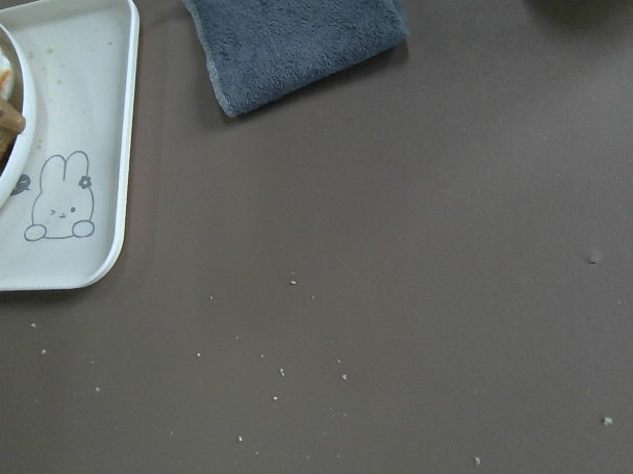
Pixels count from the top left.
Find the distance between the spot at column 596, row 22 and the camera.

Around 25.9 centimeters.

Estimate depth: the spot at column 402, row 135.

27.9 centimeters from the camera.

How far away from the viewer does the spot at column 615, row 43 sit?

Approximately 25.4 centimeters.

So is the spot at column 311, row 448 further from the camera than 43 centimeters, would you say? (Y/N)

N

